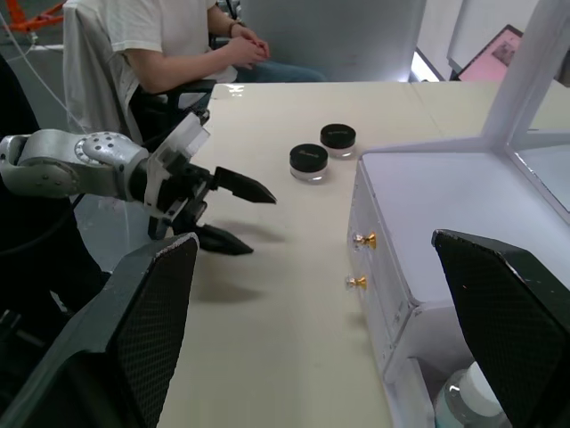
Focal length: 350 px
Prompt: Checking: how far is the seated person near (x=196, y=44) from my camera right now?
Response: 1.010 m.

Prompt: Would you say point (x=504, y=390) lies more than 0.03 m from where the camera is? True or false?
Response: True.

